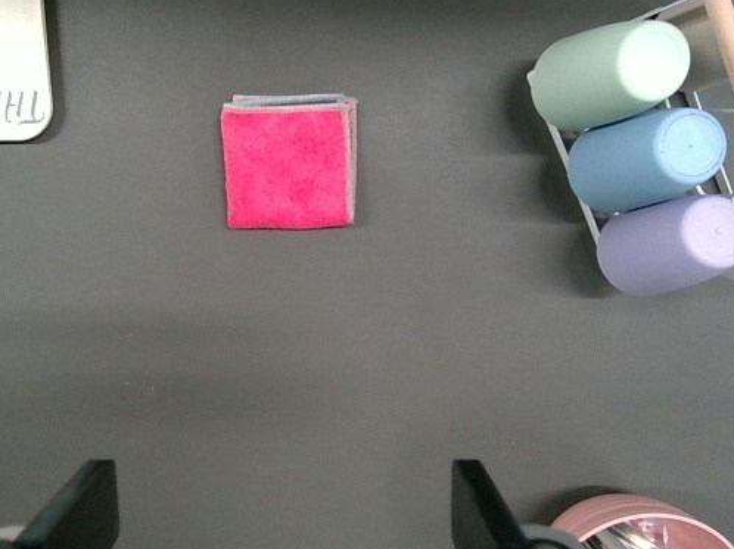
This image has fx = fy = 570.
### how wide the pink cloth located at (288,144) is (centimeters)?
roughly 12.1 centimeters

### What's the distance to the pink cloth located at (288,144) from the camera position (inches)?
roughly 20.7 inches

